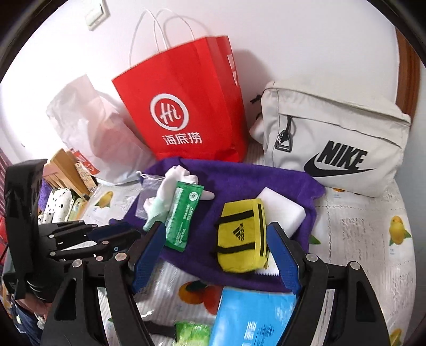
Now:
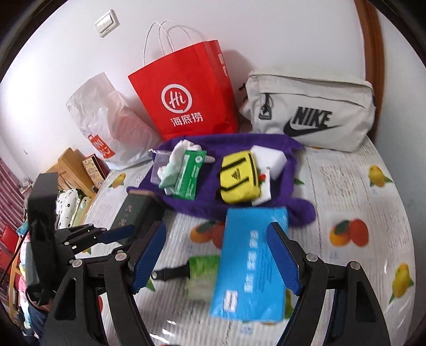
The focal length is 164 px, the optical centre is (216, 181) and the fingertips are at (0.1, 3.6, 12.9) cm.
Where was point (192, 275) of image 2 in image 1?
[179, 338]
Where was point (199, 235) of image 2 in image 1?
[188, 294]
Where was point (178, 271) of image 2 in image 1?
[164, 329]
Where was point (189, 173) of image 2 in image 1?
[181, 213]
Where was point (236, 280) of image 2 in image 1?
out of view
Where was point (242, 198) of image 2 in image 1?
[243, 270]
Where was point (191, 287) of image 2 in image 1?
out of view
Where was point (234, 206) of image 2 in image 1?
[233, 277]
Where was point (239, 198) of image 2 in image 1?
[240, 269]
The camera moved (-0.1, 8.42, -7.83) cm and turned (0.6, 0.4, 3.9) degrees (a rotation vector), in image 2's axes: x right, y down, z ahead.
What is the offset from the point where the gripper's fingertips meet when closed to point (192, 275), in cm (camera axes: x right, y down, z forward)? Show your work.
Match in image 1: (179, 338)
Lens distortion: too large to triangulate
Depth ≈ 22.0 cm
Right of the camera ≈ -3.7 cm
Down from the camera ≈ 14.4 cm
Offset = (right, down, depth) − fingertips = (-3.7, 14.4, 22.0) − (0.1, 3.6, 12.9) = (-3.8, 10.8, 9.1) cm
Between the fingers? no
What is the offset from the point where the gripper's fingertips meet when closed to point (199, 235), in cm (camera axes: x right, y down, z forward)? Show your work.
Match in image 1: (188, 294)
Lens distortion: too large to triangulate
Depth ≈ 28.7 cm
Right of the camera ≈ -3.2 cm
Down from the camera ≈ 9.8 cm
Offset = (right, down, depth) − fingertips = (-3.2, 9.8, 28.7) − (0.1, 3.6, 12.9) = (-3.3, 6.2, 15.8) cm
Between the fingers? no
